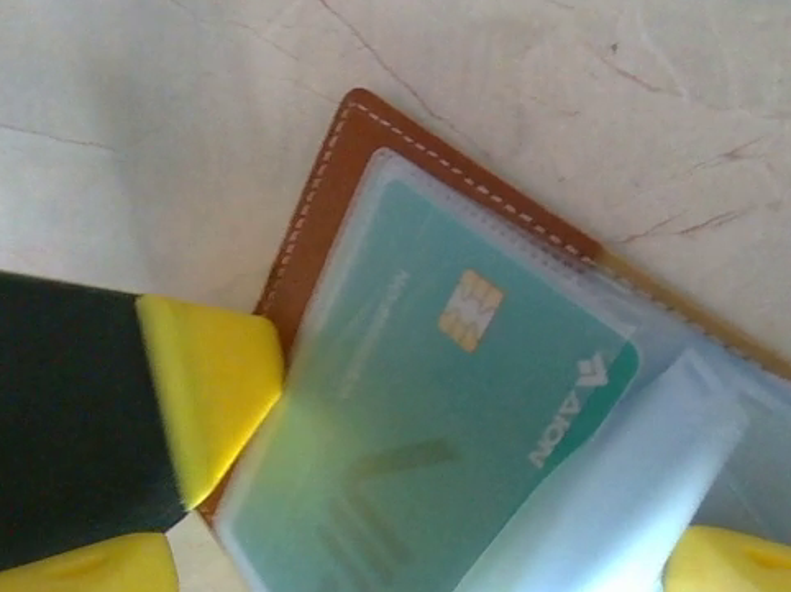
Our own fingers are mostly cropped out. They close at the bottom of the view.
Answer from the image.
Q1. My camera shows the brown card holder at (368, 123); should I move up or down in this frame to point straight at it?
A1. up

Q2. How should the TCP move, along its own three axes, to reach the teal-green credit card at (455, 369)?
A2. right by 0.6 cm, then up by 2.1 cm, then forward by 2.0 cm

Q3. How far ahead, along the approach direction, is the brown card holder at (368, 123) from the gripper fingers?
A3. 6.1 cm

Q4. My fingers vs the brown card holder at (368, 123): how far apart, left to right?
A4. left by 1.0 cm

